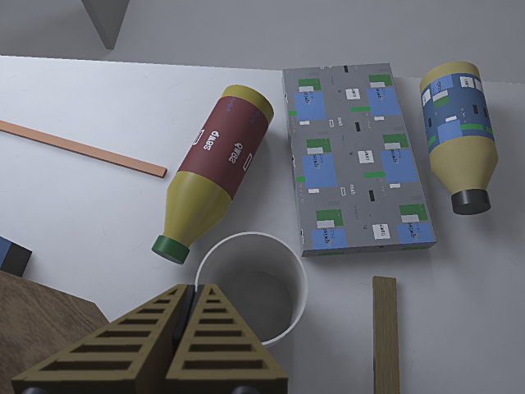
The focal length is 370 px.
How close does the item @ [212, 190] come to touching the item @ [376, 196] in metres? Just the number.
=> 0.016
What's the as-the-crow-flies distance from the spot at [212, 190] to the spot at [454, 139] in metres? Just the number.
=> 0.223
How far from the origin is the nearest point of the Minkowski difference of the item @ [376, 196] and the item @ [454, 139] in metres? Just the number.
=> 0.013
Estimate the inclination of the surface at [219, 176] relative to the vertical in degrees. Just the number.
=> 56
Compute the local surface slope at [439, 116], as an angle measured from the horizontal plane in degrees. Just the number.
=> 57
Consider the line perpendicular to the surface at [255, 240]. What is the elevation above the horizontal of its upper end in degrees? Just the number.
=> 1
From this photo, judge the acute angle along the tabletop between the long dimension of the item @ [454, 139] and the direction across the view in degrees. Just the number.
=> 86
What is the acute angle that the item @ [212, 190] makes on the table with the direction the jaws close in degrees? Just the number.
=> 67
